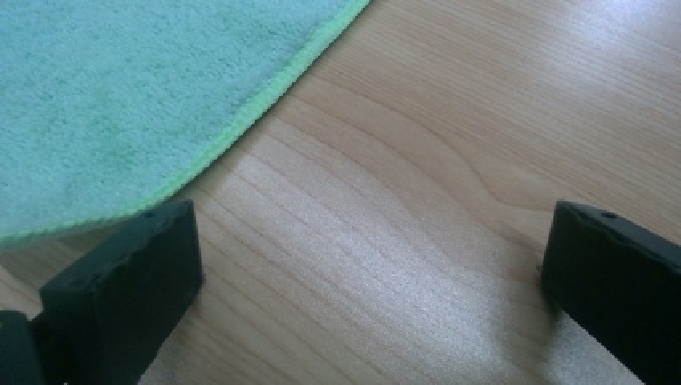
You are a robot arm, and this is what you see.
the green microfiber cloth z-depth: 4.7 in
